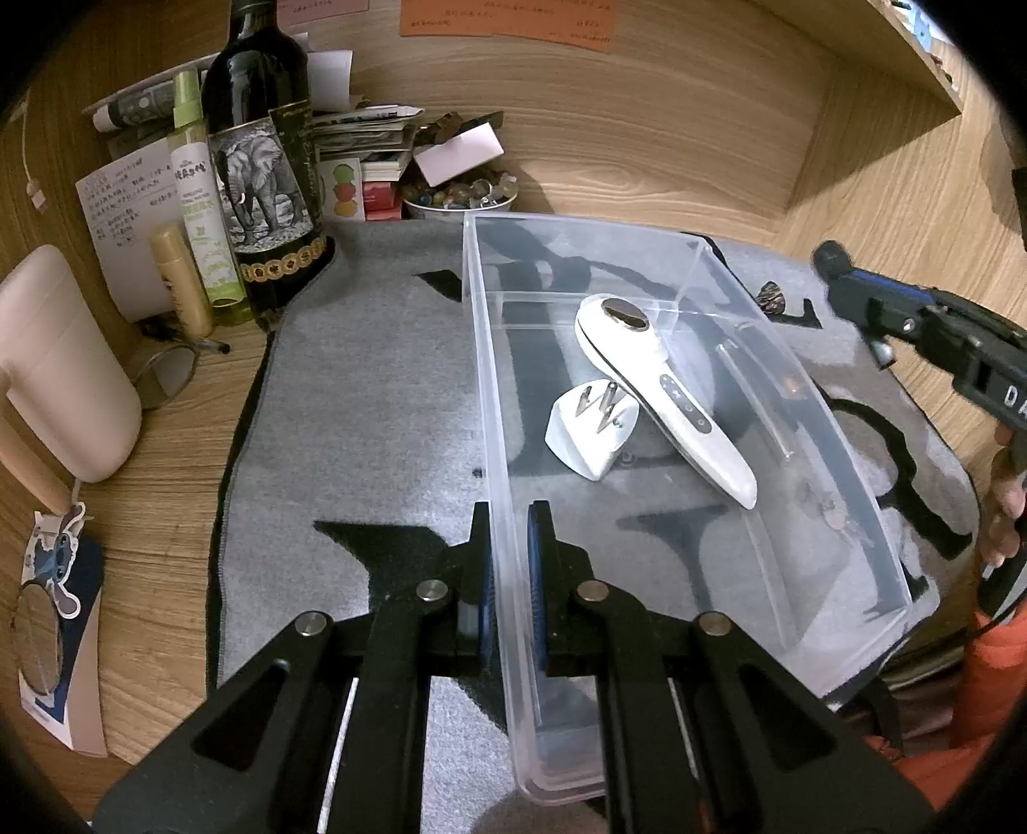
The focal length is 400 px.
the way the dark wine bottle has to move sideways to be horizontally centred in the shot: right.
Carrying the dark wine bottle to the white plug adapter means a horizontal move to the right in the frame.
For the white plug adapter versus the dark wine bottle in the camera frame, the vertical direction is down.
